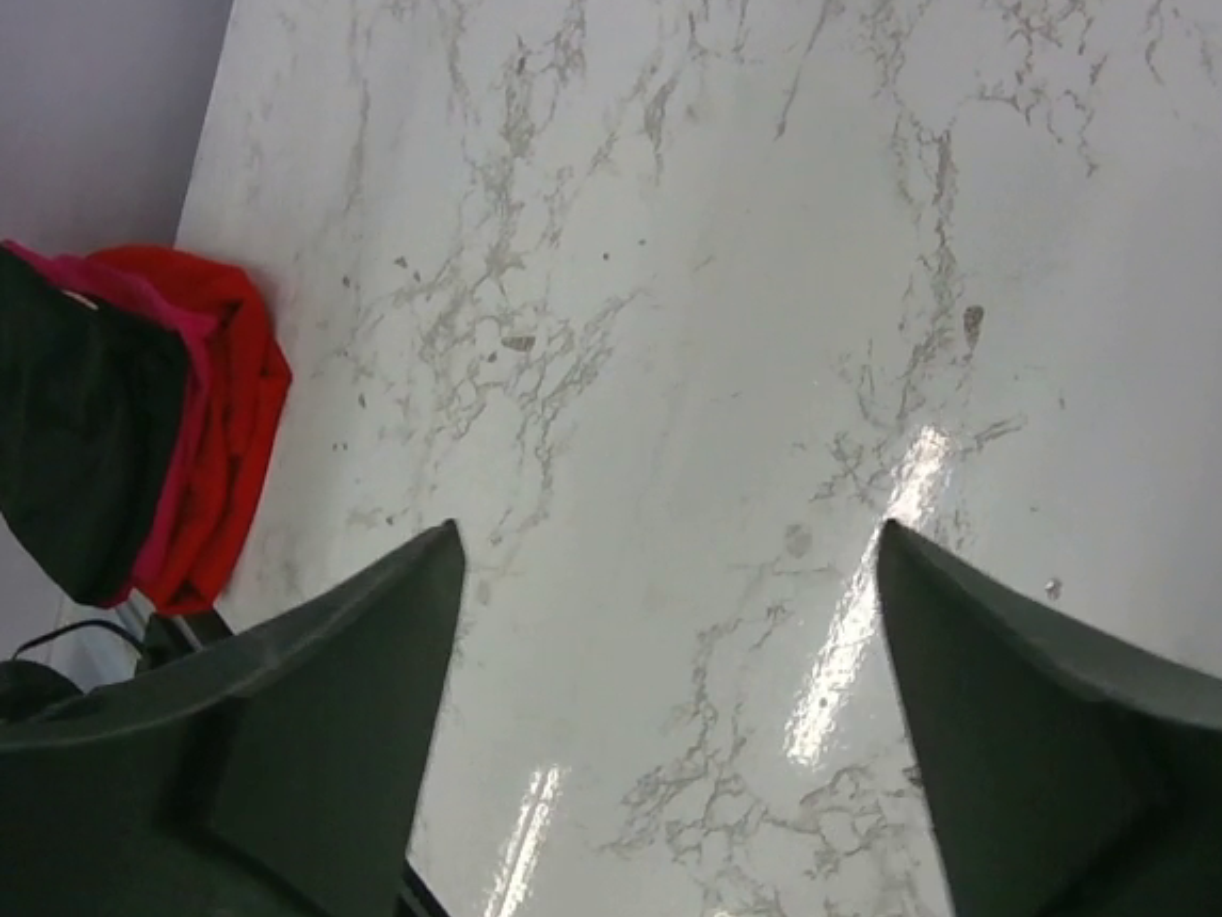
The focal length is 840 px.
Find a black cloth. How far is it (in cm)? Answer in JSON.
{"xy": [92, 376], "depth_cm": 55.8}
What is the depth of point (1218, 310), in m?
0.250
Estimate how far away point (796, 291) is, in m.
0.341
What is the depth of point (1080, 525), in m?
0.270
